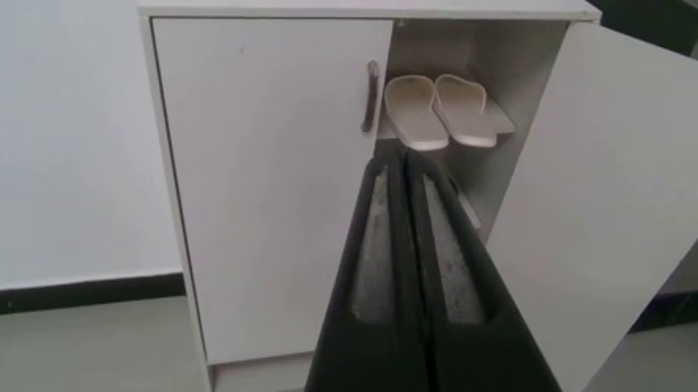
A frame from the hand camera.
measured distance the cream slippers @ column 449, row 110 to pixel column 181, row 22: 43.6 cm
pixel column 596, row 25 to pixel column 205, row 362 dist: 80.0 cm
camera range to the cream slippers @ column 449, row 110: 79.7 cm
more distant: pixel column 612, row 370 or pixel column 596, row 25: Pixel column 612, row 370
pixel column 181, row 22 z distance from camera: 50.4 cm
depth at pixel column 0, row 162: 90.2 cm
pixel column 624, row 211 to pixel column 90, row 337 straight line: 106.0 cm
